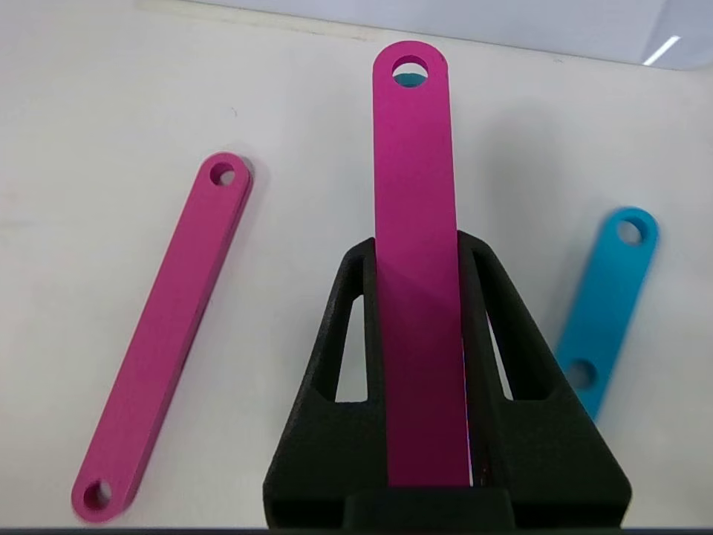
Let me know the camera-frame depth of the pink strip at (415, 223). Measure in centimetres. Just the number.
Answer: 12.0
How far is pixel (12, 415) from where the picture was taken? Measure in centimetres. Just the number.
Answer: 16.9
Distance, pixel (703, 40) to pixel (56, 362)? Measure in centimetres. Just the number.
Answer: 25.5
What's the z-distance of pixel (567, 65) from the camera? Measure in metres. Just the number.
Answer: 0.179
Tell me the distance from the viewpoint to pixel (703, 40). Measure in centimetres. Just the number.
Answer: 16.6
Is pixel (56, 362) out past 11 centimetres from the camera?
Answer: Yes
